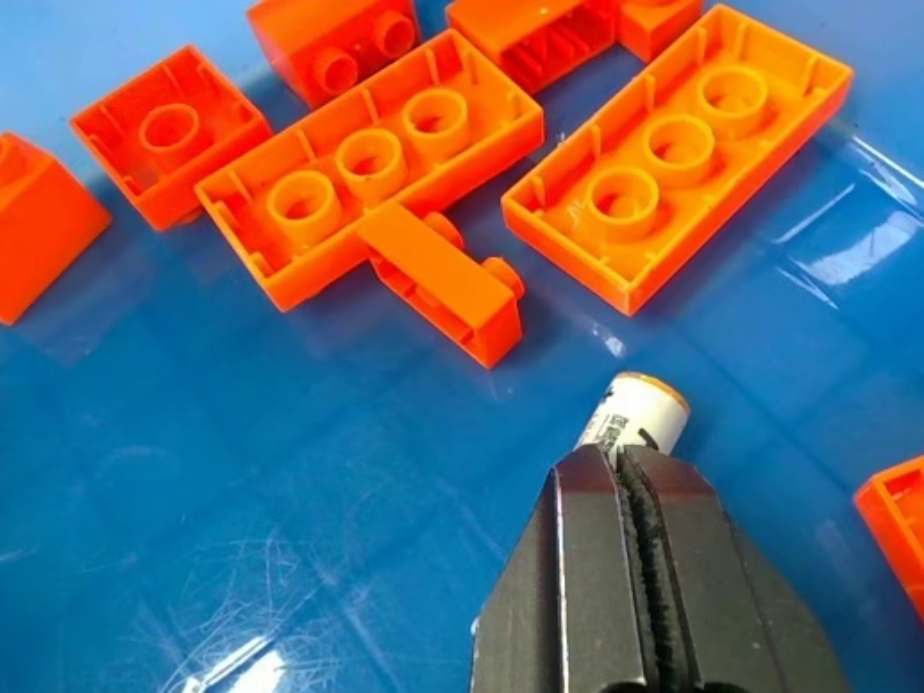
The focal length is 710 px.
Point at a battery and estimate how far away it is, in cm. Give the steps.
Location: (635, 417)
Edges: (599, 404), (675, 443)
Size in the image = sqrt((675 - 599)^2 + (443 - 404)^2) = 85 px
Physical size: about 1.5 cm
Depth = focal length * physical size / size in the image = 710 * 1.5 / 85 = 12.5 cm
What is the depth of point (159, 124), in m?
0.149
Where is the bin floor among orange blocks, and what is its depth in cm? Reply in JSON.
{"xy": [367, 165], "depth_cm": 14.3}
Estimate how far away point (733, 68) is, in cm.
14.0
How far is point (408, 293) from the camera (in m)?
0.137
